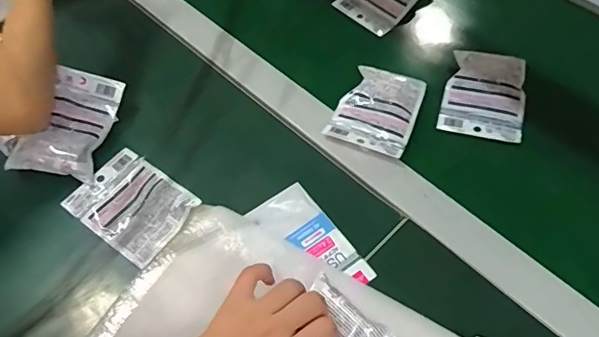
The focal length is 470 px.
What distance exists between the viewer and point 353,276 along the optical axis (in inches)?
18.85

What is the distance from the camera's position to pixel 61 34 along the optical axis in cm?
70.6

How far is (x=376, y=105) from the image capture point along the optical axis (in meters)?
0.587

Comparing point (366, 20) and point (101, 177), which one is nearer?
point (101, 177)

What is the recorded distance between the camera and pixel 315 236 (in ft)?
1.654

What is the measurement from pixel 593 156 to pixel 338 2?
0.404m

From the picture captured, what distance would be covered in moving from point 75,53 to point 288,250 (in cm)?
45.2

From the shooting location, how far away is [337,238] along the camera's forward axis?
1.656 ft

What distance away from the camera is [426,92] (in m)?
0.605

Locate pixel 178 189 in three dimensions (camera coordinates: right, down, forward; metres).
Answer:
(-0.132, 0.023, 0.518)

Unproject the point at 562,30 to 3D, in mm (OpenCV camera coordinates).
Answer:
(418, -218, 767)

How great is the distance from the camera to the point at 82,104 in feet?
1.888

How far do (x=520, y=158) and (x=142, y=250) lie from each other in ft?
1.473

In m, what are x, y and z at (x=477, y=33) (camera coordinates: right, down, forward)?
(0.312, -0.237, 0.847)

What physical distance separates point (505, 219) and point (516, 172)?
0.195 ft

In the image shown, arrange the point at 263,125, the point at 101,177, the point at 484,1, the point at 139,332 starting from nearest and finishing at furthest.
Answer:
1. the point at 139,332
2. the point at 101,177
3. the point at 263,125
4. the point at 484,1

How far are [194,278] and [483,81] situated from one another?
42.2cm

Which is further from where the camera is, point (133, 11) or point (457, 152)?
point (133, 11)

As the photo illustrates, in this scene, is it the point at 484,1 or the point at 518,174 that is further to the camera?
the point at 484,1

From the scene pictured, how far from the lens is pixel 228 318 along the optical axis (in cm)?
38.9

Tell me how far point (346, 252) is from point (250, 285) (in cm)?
13.0

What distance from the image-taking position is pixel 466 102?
0.599 m

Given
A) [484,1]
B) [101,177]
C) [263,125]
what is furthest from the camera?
[484,1]
